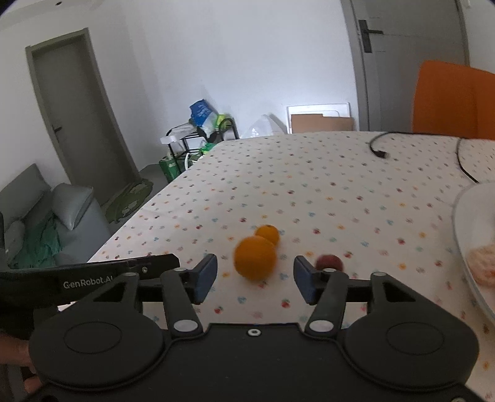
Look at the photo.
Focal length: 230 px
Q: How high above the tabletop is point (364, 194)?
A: Its height is 0.0 inches.
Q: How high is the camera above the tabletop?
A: It's 6.5 inches up.
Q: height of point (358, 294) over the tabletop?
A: It's 3.1 inches up.
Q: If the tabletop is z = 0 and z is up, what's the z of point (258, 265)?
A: It's 1.0 inches up.
